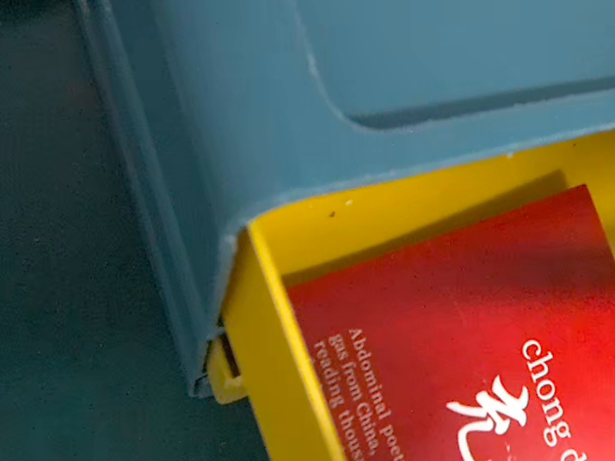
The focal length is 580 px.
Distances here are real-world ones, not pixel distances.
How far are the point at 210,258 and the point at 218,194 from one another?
1.9cm

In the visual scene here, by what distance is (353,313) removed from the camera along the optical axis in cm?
12.6

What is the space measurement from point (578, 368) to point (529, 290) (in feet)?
0.071

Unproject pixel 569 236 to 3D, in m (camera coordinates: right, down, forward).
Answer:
(0.066, 0.001, 0.136)

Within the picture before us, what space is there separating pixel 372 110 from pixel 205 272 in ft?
0.150

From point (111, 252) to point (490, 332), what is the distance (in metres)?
0.200

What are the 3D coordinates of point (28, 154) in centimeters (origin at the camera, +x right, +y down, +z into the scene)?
(-11.0, -2.8, 29.4)

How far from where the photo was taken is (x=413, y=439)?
0.119 meters

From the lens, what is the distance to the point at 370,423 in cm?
11.9

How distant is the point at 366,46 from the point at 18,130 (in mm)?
248

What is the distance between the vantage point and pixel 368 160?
0.245ft

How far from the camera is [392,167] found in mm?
75

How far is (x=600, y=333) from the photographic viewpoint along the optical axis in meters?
0.130

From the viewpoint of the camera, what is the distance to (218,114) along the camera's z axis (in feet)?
0.271

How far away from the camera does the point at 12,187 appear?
0.289 meters

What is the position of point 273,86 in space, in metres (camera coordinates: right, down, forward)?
(-0.003, -0.017, 0.079)

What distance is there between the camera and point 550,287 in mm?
131
